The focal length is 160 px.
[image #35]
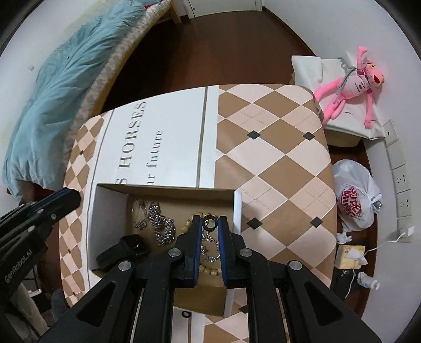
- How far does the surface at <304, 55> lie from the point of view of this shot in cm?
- 78.4 cm
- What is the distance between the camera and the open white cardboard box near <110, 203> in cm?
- 19.7 cm
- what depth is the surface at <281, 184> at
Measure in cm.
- 19.4 cm
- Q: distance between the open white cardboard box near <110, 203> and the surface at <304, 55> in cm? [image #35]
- 140.9 cm
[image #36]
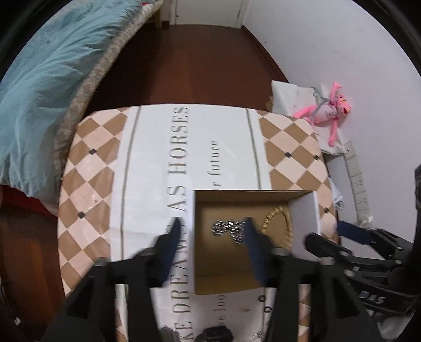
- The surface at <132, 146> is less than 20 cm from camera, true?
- No
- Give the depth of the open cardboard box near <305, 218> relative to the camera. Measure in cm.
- 21.6 cm
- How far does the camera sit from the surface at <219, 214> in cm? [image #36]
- 24.4 cm
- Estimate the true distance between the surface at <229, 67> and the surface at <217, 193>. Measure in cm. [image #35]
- 102.0 cm
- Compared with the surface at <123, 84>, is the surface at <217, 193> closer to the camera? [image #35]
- Yes
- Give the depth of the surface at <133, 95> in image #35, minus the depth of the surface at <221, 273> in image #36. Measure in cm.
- 76.4 cm
